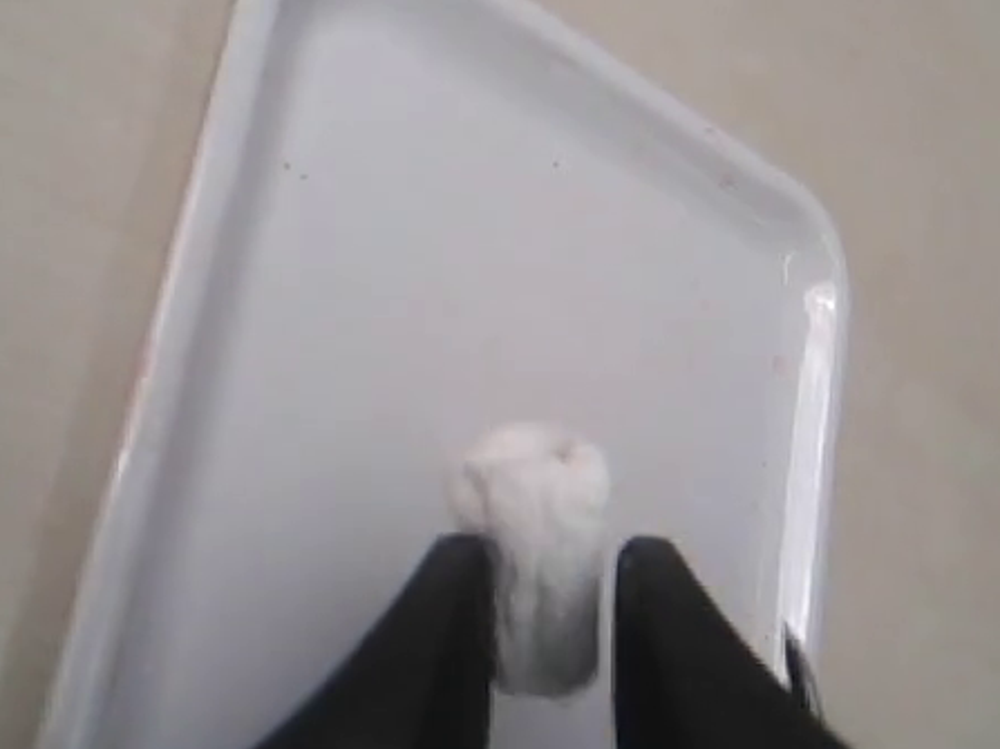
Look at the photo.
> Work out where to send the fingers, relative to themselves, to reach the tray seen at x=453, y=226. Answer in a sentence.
The three-part move needed to put the fingertips on the tray is 2.0 cm to the left, 1.3 cm up and 10.9 cm forward.
